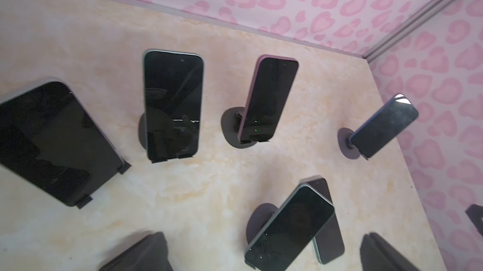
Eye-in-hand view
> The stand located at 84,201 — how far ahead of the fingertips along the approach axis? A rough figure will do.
around 0.13 meters
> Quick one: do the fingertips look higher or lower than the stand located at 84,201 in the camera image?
lower
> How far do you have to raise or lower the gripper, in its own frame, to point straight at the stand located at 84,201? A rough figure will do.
down 0.10 meters
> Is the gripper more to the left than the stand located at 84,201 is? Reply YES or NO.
NO
